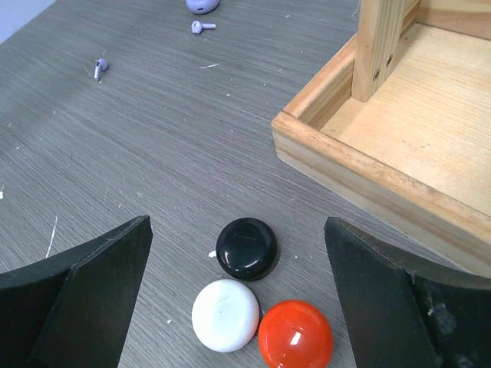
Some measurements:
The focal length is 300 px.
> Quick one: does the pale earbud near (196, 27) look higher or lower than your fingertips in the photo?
In the photo, the pale earbud near (196, 27) appears higher than the fingertips.
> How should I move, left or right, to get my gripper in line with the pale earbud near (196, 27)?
Left, no doubt.
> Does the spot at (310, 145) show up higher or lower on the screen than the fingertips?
The spot at (310, 145) is higher in the photo.
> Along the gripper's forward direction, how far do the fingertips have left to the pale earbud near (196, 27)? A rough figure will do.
Something like 34 cm.
